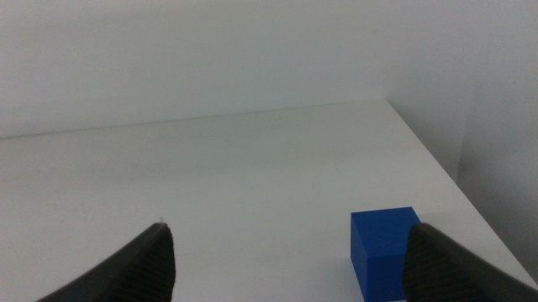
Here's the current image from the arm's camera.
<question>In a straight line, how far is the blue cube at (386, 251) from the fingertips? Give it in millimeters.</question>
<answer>170 mm</answer>
